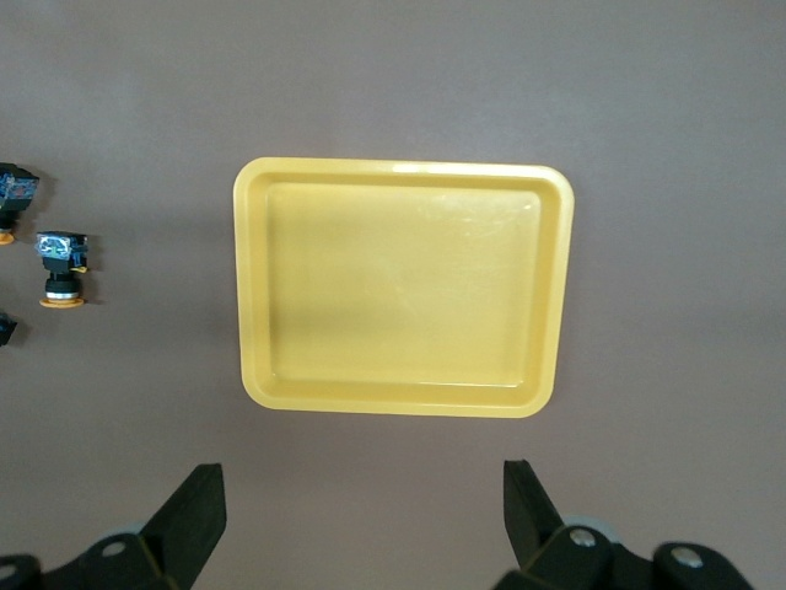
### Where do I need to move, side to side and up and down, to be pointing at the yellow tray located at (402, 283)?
21 millimeters right; 34 millimeters up

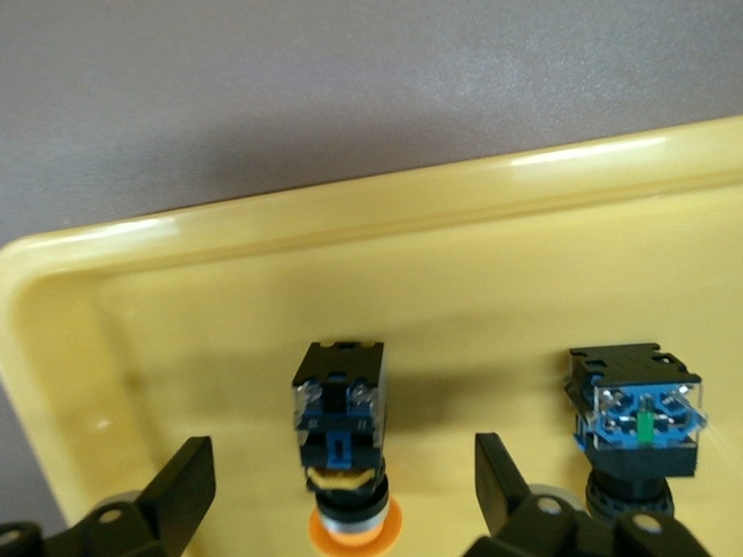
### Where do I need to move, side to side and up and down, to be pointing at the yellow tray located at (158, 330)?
79 millimeters left; 36 millimeters up

